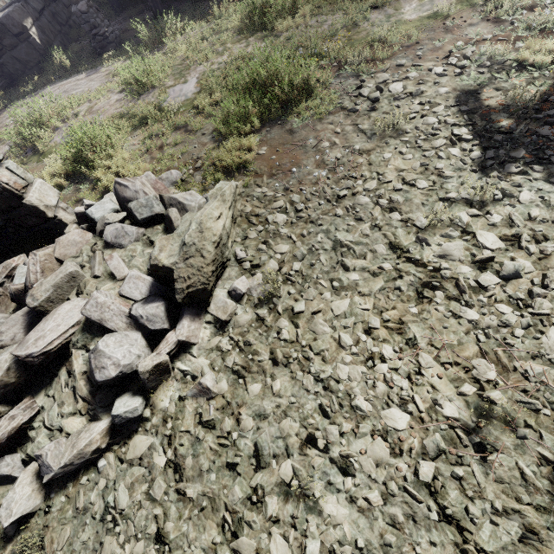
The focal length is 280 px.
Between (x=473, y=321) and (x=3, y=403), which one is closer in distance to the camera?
(x=473, y=321)

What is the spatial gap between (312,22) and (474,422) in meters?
8.37

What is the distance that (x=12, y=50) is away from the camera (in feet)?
32.3

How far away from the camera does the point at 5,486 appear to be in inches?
130

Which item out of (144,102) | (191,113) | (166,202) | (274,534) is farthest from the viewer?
(144,102)

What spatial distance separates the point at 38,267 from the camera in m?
3.79

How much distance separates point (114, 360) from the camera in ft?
9.68

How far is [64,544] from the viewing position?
113 inches

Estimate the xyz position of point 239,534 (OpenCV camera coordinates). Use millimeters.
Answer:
(-344, 2355, 2533)

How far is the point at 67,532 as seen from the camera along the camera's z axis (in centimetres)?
290

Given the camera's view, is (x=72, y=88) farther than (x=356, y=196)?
Yes

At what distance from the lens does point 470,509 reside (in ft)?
7.13

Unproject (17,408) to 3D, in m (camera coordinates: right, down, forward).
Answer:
(-3.05, 1.54, 3.25)

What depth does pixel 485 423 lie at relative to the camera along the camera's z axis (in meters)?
2.29

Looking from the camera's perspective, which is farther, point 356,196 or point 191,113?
point 191,113

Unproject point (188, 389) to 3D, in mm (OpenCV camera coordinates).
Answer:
(-1040, 1314, 3248)

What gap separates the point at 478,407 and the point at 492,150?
3176mm

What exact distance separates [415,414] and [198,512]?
2.29 metres

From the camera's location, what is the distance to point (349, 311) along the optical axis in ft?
10.4

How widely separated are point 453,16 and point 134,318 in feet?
25.3

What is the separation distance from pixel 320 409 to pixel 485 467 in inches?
55.0

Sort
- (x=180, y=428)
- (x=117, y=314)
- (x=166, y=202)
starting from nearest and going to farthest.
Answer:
(x=180, y=428) < (x=117, y=314) < (x=166, y=202)

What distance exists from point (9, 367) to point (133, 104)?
6.26 meters
